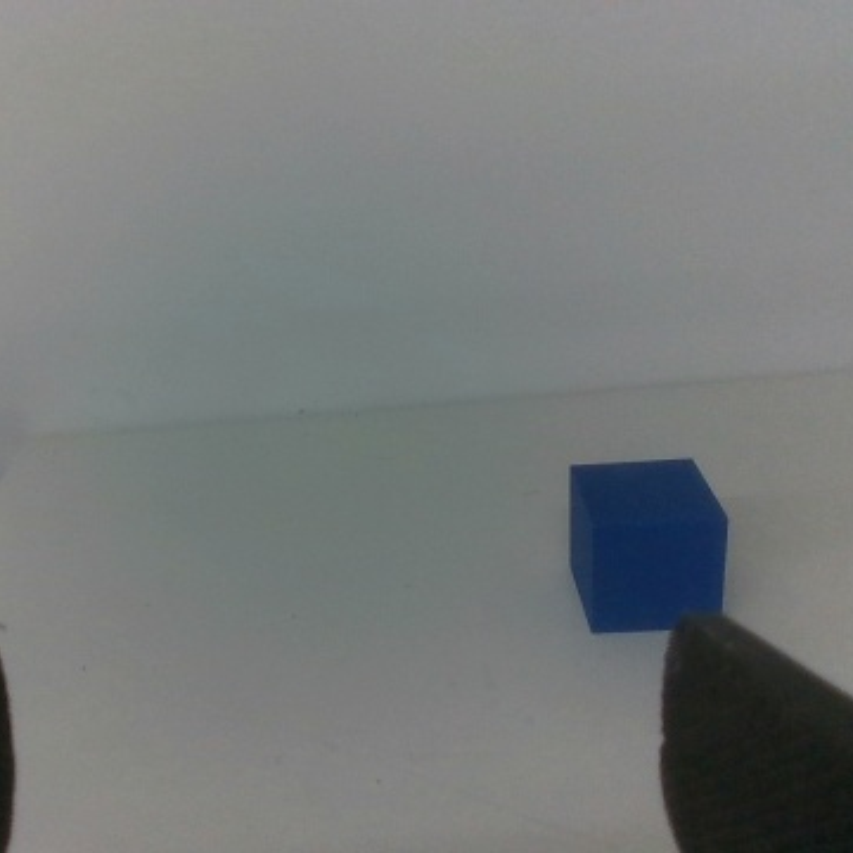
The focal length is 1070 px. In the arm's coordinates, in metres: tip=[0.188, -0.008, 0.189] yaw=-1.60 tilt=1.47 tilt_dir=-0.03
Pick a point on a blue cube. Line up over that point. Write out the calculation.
Blue cube: pixel (650, 543)
Spot straight below the gripper: below the image
Gap right in the image ≈ 0.120 m
Gap up in the image ≈ 0.244 m
Image right, in the arm's axes = (cos(yaw), sin(yaw)) = (cos(-1.60), sin(-1.60)) = (-0.029, -1.000)
Image up, in the arm's axes = (-sin(yaw), cos(yaw)) = (1.000, -0.029)
Move = gap right × image right + gap up × image up = 0.120 × (-0.029, -1.000) + 0.244 × (1.000, -0.029) = (0.241, -0.127) m
Target = tip + move = (0.188, -0.008) + (0.241, -0.127) = (0.429, -0.135) m
Length of the move = √(0.241² + (-0.127)²) = 0.272 m
Lined up before moving (within 0.02 m)? 0.272 ≥ 0.02, so no
